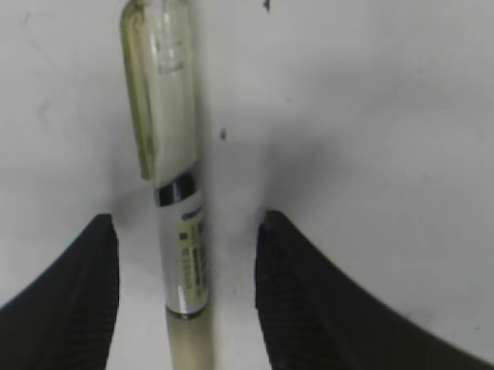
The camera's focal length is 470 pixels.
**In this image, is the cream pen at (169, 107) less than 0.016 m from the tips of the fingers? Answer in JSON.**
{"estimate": false}

